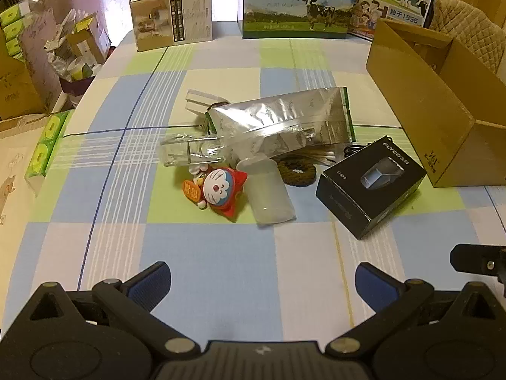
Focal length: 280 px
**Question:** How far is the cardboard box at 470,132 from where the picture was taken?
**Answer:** 27.3 cm

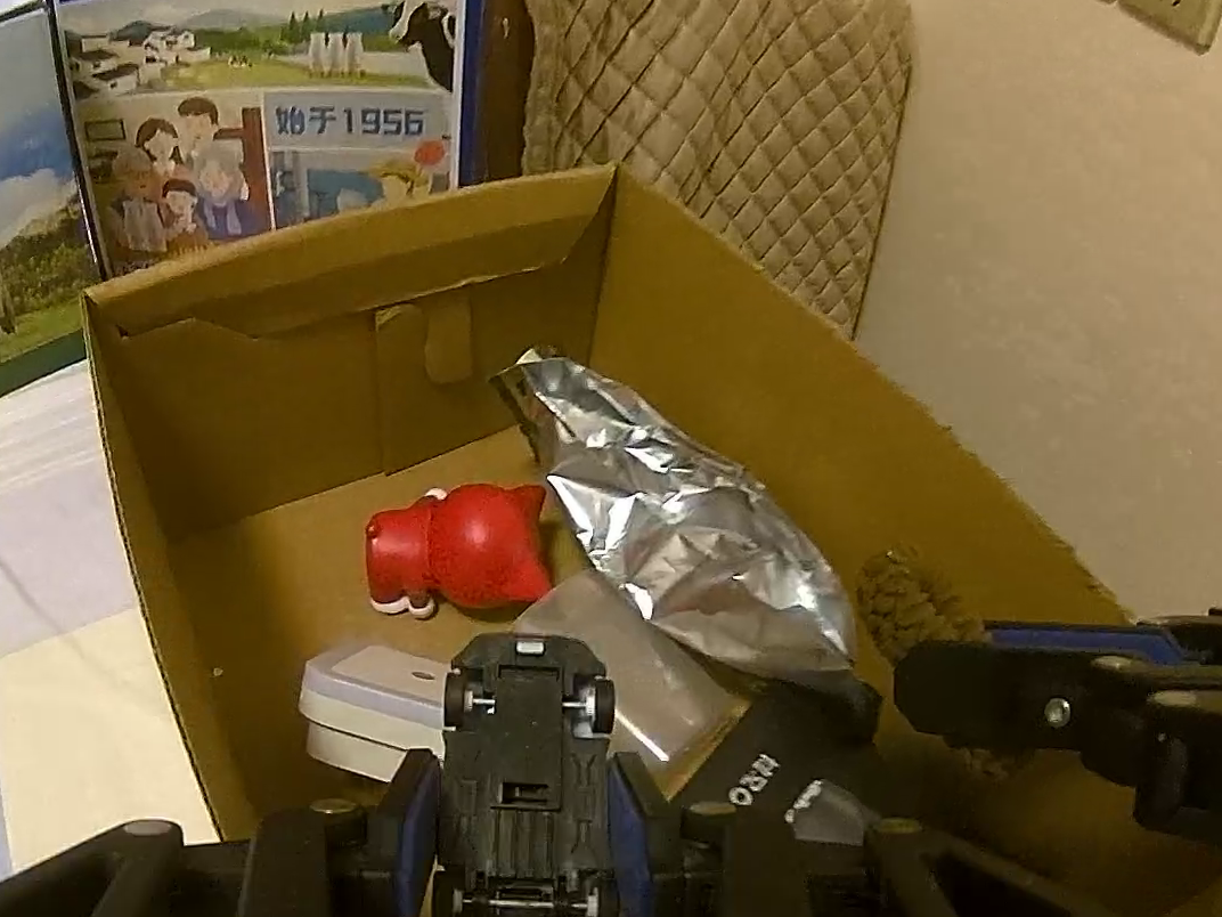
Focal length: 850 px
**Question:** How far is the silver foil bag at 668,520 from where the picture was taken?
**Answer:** 29.3 cm

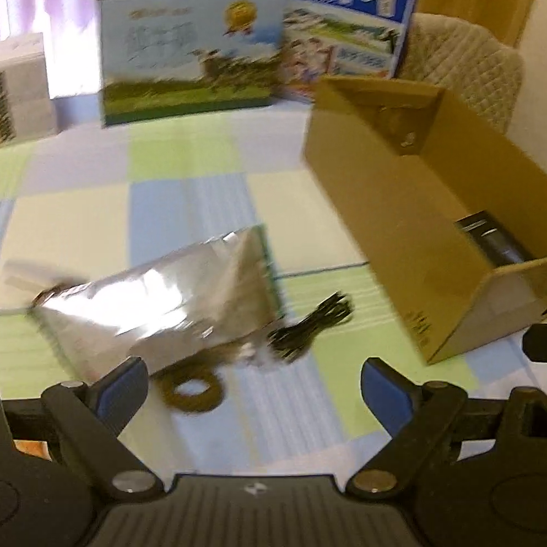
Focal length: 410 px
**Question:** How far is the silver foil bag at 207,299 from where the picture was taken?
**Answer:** 30.7 cm

